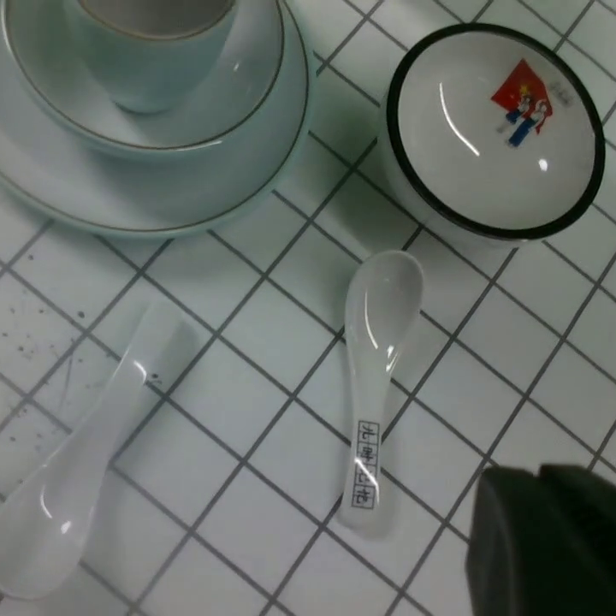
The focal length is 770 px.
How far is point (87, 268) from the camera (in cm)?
37.2
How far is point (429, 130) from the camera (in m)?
0.412
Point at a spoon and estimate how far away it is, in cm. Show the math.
Pixel: (388, 279)
Edges: (349, 526), (391, 251)
Span in the image = sqrt((391 - 349)^2 + (526 - 251)^2) = 278 px
Real span ≈ 13.7 cm
Distance = focal length * real span / span in the image = 770 * 13.7 / 278 = 37.9 cm
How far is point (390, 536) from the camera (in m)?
0.381
